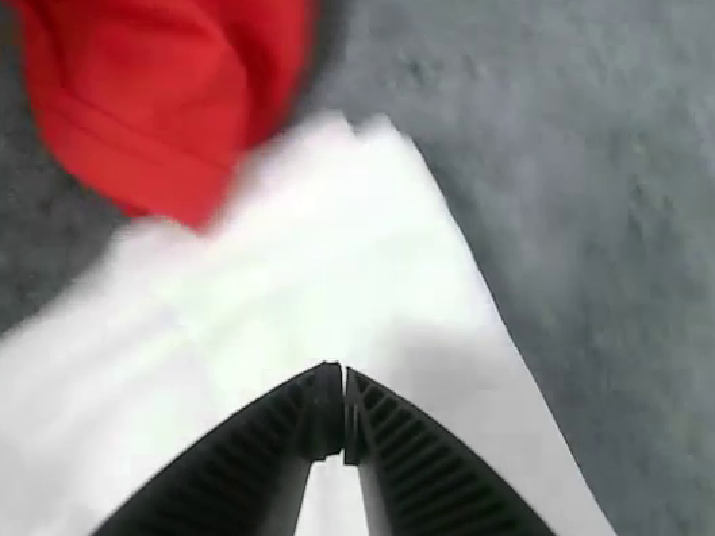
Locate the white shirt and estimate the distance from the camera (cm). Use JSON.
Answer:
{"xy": [343, 254], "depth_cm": 18.3}

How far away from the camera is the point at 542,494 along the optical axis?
0.664 feet

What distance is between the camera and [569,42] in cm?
18.4

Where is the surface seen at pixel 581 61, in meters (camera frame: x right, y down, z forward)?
(0.068, -0.063, 0.185)

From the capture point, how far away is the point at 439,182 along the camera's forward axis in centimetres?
18.4

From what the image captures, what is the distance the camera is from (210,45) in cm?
14.0

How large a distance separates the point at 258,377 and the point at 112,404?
0.042 metres

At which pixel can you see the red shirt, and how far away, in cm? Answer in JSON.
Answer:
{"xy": [180, 81], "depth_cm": 13.9}

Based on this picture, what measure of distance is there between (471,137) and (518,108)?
0.017 m

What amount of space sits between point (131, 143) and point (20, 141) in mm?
48

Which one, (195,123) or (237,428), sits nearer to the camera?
(237,428)

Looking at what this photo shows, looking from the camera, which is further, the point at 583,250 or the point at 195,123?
the point at 583,250

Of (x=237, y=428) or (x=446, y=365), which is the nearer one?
(x=237, y=428)

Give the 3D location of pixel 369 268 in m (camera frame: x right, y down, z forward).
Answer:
(0.004, 0.000, 0.184)

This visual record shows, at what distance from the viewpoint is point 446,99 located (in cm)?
18.1

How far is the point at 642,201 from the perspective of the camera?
0.193m

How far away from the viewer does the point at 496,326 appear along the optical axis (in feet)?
0.632

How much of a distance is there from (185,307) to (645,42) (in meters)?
0.160

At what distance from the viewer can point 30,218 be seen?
0.171 m
